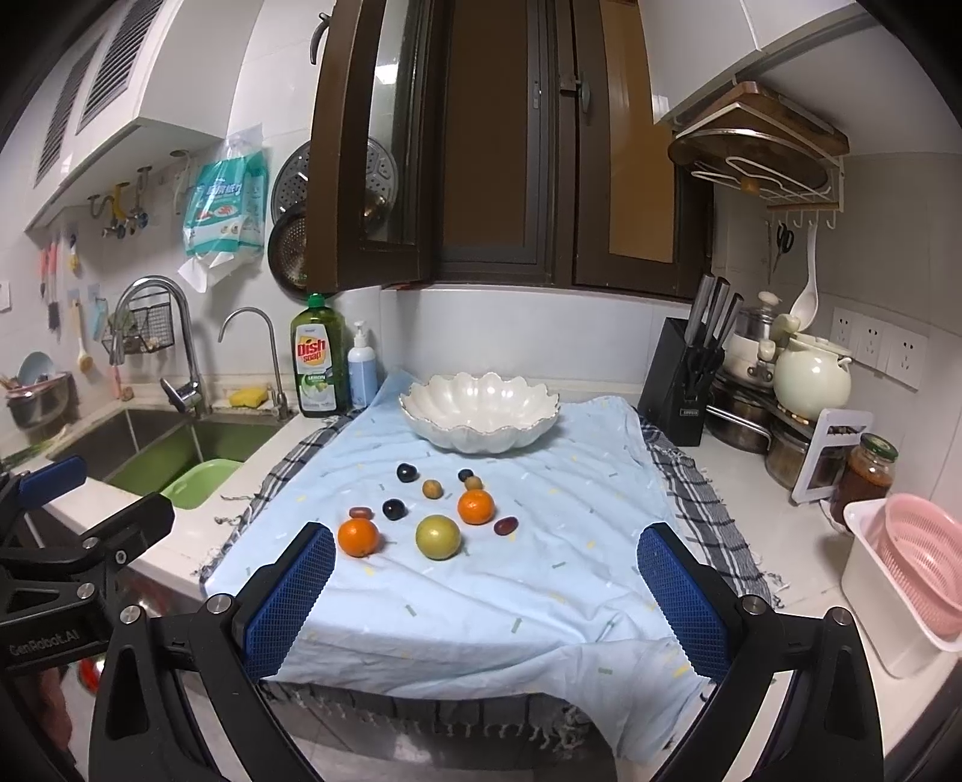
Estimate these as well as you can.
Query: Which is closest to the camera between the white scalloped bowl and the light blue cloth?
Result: light blue cloth
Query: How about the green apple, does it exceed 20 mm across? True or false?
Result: true
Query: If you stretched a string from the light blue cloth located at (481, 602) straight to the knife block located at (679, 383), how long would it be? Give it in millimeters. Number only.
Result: 520
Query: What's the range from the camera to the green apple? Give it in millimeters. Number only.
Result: 371
